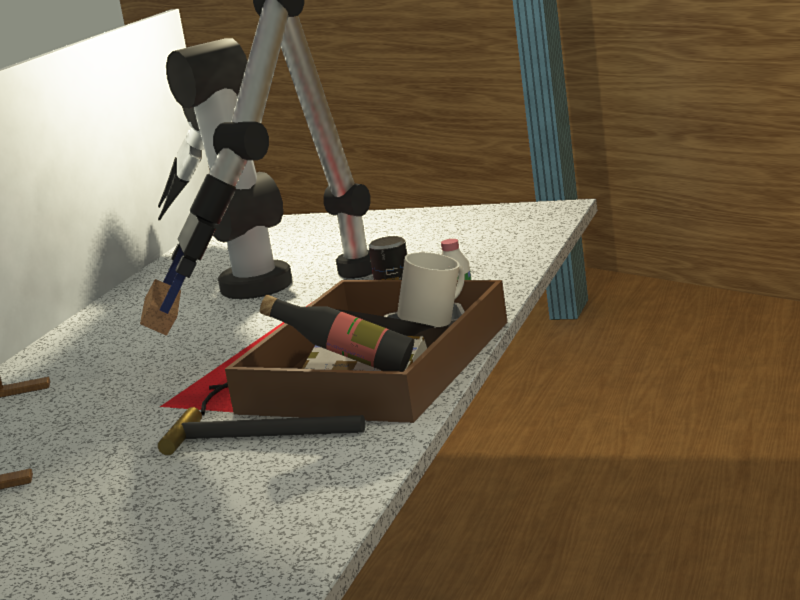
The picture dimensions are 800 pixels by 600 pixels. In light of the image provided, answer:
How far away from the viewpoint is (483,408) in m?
4.03

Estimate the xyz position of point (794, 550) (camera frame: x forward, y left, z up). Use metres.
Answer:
(3.052, -0.863, -0.548)

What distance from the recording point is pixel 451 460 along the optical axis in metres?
3.73

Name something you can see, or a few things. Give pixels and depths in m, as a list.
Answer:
- plate [392,323]: 2.110 m
- mug [429,288]: 2.158 m

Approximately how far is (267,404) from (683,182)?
2.89 metres

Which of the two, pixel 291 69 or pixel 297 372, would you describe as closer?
pixel 297 372

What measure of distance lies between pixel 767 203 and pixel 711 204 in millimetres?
218

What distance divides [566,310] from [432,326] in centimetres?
251.8

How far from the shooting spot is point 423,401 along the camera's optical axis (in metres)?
2.02

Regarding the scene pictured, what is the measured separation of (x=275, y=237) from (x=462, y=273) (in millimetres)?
896

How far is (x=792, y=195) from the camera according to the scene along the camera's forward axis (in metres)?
4.38

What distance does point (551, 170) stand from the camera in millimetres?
4470

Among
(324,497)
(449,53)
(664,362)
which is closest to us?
(324,497)

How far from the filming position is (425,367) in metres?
2.02

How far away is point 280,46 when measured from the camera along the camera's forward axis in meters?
2.40

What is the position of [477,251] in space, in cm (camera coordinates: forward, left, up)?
(273.6, -15.2, 9.5)

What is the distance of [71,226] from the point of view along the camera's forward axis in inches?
107.13

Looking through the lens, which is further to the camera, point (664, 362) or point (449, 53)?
point (449, 53)
